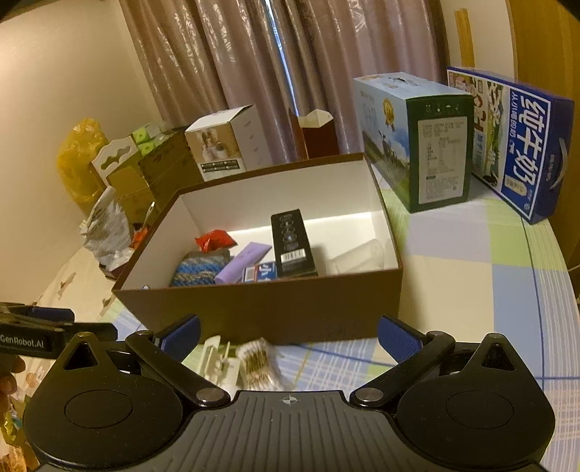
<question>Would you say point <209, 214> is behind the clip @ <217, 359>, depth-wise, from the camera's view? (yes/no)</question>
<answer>Yes.</answer>
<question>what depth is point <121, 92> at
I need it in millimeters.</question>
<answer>1385 millimeters.</answer>
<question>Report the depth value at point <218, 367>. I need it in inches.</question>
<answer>11.3 inches.</answer>
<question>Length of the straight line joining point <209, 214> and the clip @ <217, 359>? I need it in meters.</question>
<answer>0.298 meters.</answer>
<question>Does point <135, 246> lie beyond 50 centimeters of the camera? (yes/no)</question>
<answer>Yes.</answer>
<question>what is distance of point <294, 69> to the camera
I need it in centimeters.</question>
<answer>115.6 centimeters.</answer>
